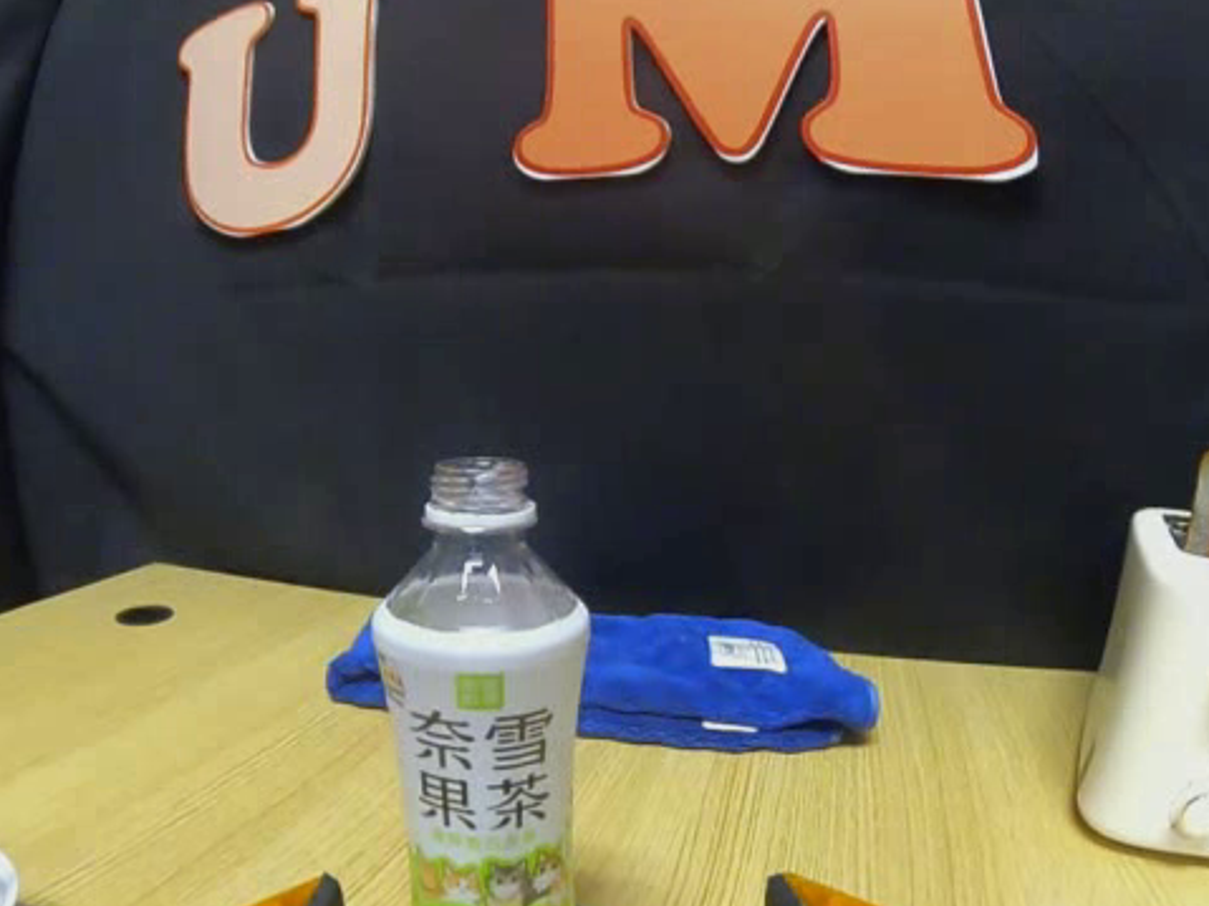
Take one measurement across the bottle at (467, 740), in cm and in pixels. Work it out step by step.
True span: about 4.5 cm
Edges: (395, 740), (576, 740)
Apparent span = 576 - 395 = 181 px
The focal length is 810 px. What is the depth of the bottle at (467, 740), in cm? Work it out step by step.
Distance = focal length * true span / apparent span = 810 * 4.5 / 181 = 20.1 cm
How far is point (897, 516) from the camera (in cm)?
45.2
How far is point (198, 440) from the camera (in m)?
0.681
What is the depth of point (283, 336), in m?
0.613
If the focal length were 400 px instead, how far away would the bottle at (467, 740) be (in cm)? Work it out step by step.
Distance = focal length * true span / apparent span = 400 * 4.5 / 181 = 9.9 cm
